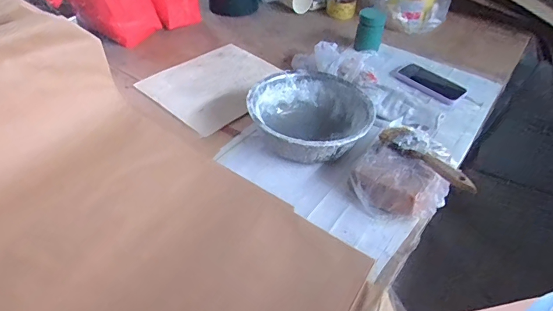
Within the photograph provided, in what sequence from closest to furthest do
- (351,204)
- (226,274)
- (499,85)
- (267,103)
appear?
1. (226,274)
2. (351,204)
3. (267,103)
4. (499,85)

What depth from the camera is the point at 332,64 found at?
878 millimetres

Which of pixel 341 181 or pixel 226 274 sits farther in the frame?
pixel 341 181

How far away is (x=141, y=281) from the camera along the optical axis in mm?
479

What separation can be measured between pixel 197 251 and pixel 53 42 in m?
0.357

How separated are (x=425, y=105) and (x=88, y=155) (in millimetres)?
639

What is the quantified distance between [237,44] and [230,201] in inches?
22.65

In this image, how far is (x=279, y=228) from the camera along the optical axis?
56.2 centimetres

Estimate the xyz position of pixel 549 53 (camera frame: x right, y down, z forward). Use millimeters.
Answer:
(734, -275, 1081)

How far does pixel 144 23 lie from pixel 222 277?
0.734 m

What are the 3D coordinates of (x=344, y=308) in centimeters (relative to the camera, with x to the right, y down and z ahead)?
(8.6, 19.4, 50.9)

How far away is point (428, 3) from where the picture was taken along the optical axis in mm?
1047

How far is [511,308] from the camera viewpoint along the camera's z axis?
0.303 metres

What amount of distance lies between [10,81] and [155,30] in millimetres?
545

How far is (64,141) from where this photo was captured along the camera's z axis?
57.6cm

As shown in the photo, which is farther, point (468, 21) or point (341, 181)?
point (468, 21)

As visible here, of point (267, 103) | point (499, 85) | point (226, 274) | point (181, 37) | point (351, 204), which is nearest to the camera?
point (226, 274)

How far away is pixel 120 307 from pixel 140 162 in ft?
0.752

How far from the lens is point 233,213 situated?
57.5cm

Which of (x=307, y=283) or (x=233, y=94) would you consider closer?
(x=307, y=283)

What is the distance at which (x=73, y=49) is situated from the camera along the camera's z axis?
23.33 inches

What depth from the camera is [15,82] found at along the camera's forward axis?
53.4 centimetres

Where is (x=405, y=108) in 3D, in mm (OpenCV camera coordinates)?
(254, -94, 792)
